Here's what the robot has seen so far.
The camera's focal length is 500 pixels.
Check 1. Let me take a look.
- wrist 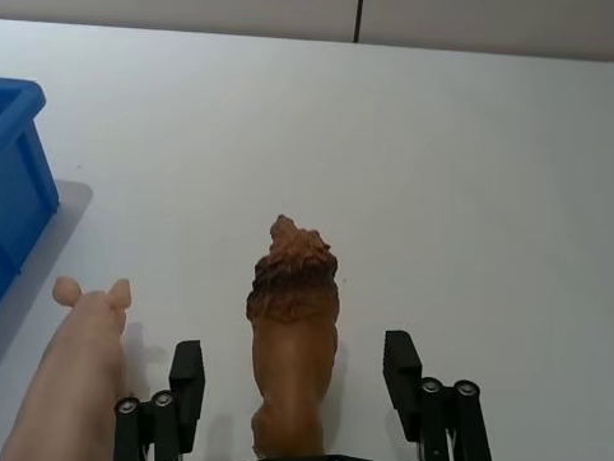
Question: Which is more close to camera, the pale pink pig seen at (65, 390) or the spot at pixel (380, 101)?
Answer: the pale pink pig seen at (65, 390)

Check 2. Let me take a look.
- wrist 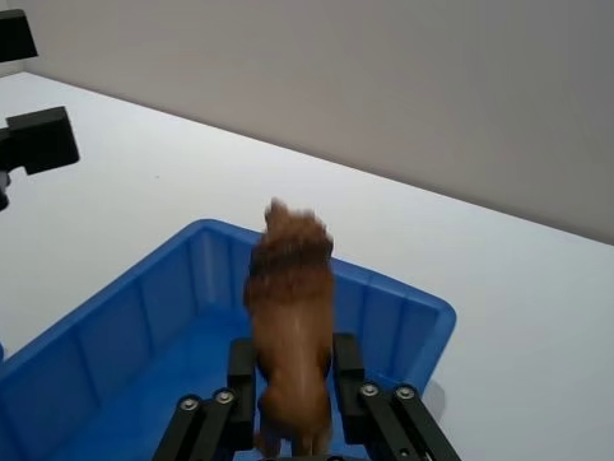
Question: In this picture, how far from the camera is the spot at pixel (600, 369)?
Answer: 337 millimeters

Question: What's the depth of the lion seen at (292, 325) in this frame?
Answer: 164 millimeters

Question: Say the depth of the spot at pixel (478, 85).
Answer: 453 millimeters

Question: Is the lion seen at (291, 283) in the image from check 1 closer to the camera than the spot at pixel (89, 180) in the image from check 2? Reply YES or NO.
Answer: YES

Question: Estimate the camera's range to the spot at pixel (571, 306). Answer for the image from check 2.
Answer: 383 millimeters

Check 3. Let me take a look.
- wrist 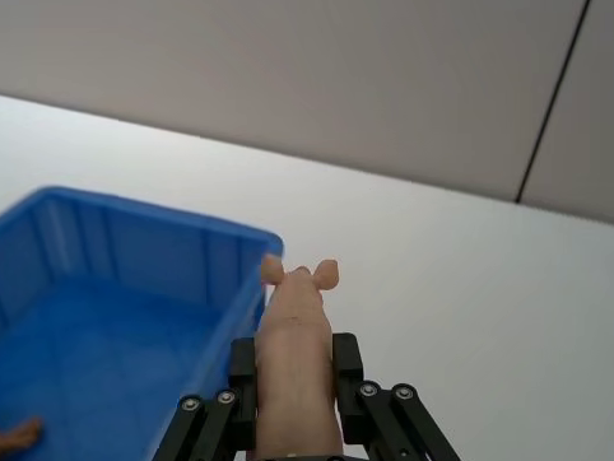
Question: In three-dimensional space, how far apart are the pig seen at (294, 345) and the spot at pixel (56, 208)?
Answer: 246 millimeters

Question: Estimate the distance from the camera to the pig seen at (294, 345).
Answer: 161 millimeters

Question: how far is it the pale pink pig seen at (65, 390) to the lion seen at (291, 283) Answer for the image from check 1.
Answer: 80 millimeters

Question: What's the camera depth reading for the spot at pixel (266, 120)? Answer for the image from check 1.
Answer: 360 millimeters

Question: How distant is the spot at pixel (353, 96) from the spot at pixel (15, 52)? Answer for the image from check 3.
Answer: 422 millimeters

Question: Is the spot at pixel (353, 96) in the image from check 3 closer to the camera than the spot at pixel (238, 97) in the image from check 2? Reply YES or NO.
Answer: YES

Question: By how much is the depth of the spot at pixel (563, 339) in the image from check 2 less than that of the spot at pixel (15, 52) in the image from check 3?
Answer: 233 millimeters

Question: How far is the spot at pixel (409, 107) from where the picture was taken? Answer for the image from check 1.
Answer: 381 millimeters

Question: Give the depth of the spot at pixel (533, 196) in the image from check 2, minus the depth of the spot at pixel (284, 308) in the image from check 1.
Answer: 306 millimeters

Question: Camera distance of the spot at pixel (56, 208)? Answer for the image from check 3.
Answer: 333 millimeters

